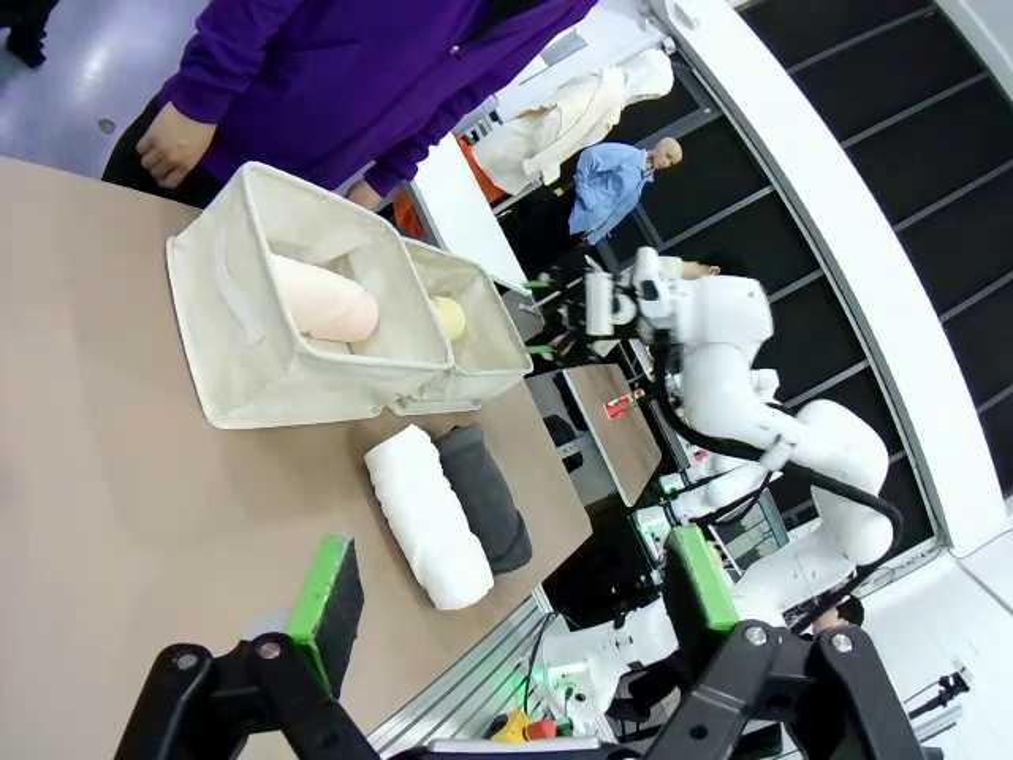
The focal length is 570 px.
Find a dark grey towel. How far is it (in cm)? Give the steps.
Pixel: (472, 474)
Opposite edges: (454, 431), (516, 567)
Size in the image = √((516 - 454)² + (567 - 431)²) = 149 px
Real size ≈ 19.9 cm
Depth = focal length · real size / size in the image = 570 · 19.9 / 149 = 76.1 cm
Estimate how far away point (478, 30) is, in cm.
66.5
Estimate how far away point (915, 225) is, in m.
3.40
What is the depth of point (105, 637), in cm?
29.9
